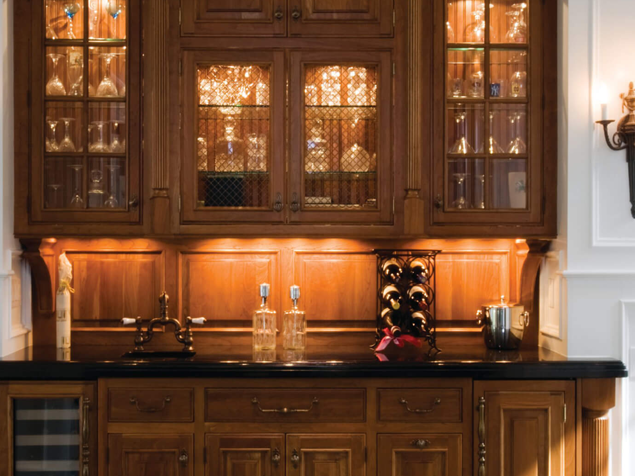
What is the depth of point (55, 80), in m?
3.635
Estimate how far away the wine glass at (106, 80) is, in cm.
363.5
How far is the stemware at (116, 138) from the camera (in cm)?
363.3
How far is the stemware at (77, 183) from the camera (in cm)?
362.9
